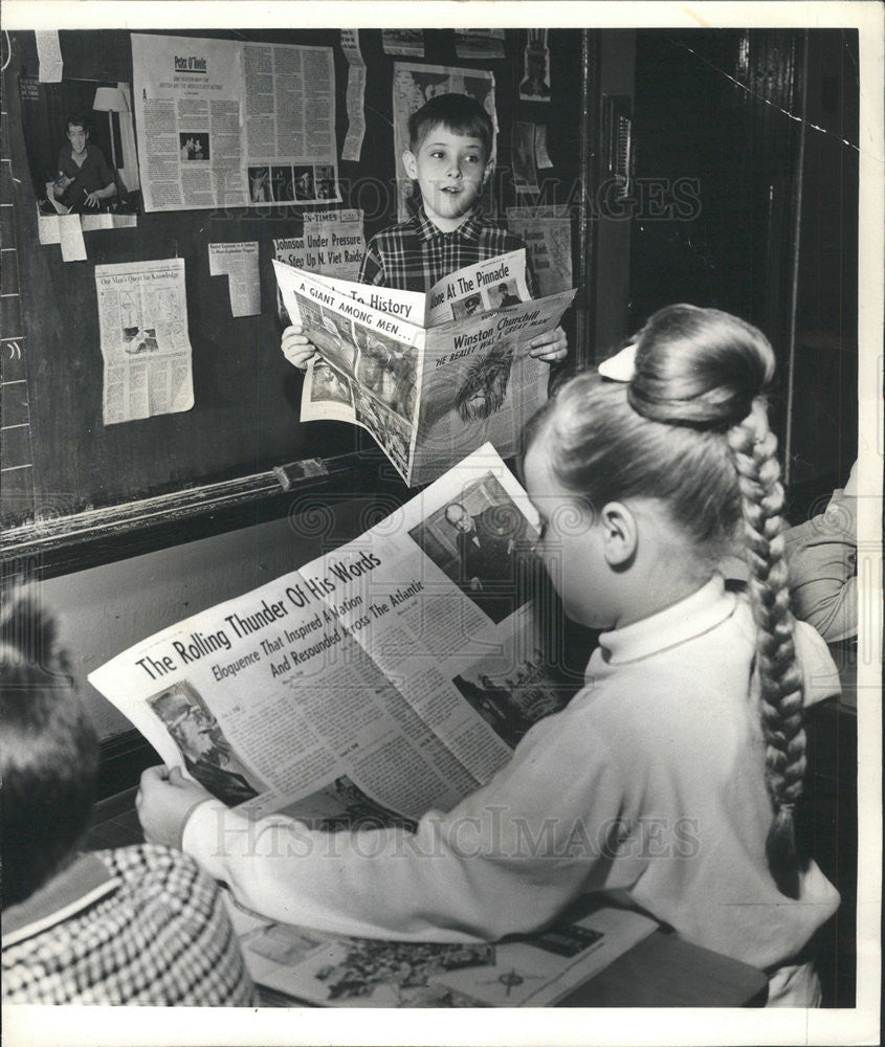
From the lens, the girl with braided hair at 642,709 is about 160 centimeters away.
